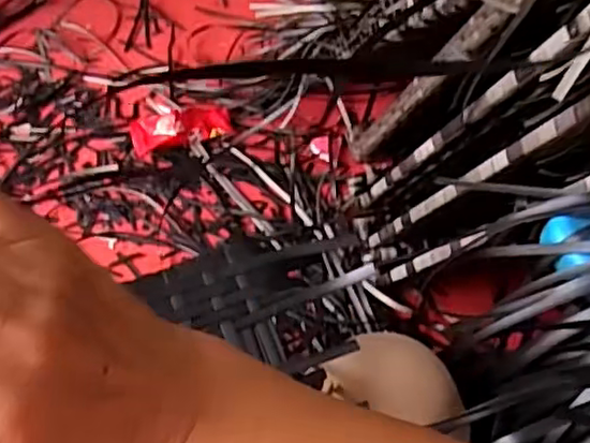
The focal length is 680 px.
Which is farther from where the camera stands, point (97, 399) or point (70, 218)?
point (70, 218)

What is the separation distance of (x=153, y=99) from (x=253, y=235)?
382 millimetres

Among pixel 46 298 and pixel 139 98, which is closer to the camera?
pixel 46 298

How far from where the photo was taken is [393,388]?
0.53 m

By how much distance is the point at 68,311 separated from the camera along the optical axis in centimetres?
19.2

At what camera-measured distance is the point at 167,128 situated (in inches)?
48.70

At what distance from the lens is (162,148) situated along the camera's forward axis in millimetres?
1240

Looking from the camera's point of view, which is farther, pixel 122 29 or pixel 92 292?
pixel 122 29

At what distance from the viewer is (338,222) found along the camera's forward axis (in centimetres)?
118.1

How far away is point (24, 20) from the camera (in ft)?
4.79

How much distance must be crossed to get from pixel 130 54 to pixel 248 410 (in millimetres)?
1322

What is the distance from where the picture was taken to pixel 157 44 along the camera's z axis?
147.0 centimetres

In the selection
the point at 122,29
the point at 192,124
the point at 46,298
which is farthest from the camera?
the point at 122,29

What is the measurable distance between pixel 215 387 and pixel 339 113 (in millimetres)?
1167

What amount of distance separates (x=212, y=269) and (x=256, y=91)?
935 mm

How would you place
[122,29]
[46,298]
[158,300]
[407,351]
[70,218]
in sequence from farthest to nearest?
1. [122,29]
2. [70,218]
3. [407,351]
4. [158,300]
5. [46,298]

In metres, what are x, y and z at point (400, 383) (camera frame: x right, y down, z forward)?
(0.081, 0.126, 0.534)

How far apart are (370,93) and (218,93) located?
0.32m

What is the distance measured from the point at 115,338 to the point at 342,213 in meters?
1.00

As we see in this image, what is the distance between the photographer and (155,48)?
1.46m

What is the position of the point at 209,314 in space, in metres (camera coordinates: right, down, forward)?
(-0.058, 0.064, 0.460)

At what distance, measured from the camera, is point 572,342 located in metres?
0.53

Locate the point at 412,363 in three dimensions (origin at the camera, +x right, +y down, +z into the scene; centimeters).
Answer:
(9.1, 11.1, 54.0)
